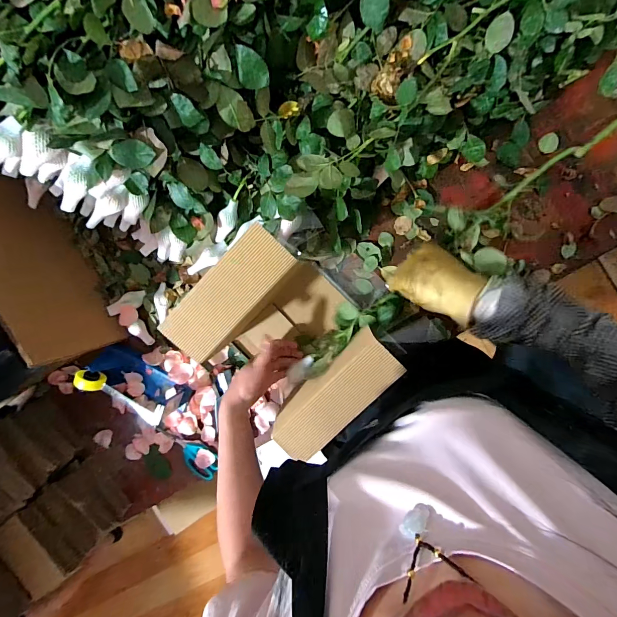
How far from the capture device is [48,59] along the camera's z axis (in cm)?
38.3

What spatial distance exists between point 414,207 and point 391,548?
53.6cm

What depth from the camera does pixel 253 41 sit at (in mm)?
444

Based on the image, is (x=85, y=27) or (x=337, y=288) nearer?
(x=85, y=27)

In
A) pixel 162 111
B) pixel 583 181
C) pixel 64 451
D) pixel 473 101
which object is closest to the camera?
pixel 162 111

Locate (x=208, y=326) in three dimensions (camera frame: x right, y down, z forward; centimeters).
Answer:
(-14.6, 2.7, 50.7)

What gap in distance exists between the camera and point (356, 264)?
2.143 feet

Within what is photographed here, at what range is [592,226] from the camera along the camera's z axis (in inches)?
23.42

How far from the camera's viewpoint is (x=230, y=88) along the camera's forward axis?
0.45m

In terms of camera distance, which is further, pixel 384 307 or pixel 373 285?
pixel 373 285

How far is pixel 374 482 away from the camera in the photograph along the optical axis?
0.28m

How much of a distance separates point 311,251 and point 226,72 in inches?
10.90

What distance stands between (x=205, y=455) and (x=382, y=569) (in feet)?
1.90

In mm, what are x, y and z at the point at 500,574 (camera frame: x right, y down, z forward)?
(102, 141, 184)

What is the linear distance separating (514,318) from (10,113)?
645 mm

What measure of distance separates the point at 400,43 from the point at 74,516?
0.96 meters

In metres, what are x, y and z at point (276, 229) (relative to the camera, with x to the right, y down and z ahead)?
(-0.055, -0.134, 0.590)

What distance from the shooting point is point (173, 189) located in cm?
53.2

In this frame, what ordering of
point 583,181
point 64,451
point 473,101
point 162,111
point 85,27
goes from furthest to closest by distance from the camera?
point 64,451, point 583,181, point 473,101, point 162,111, point 85,27

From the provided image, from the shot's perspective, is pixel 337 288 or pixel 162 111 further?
pixel 337 288

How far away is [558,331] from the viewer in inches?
15.73

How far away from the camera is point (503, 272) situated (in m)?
0.47

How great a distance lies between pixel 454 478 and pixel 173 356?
1.981 ft
